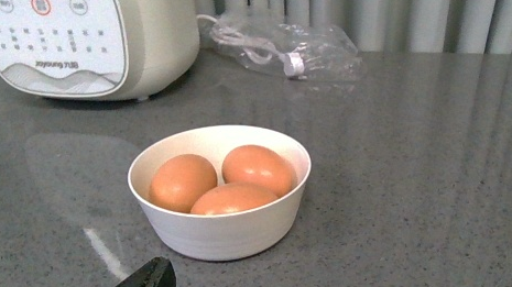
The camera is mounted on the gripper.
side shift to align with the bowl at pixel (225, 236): Left: 2.3 inches
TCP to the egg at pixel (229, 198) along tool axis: 5.6 inches
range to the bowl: 10.0 inches
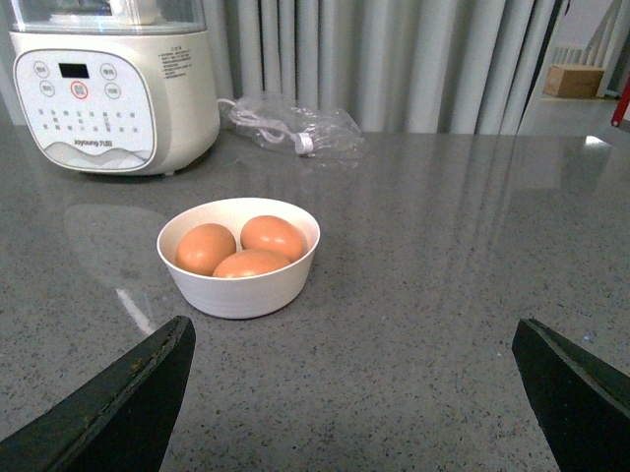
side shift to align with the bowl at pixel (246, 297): Left: 2.1 inches
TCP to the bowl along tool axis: 5.0 inches
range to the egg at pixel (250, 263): 10.4 inches
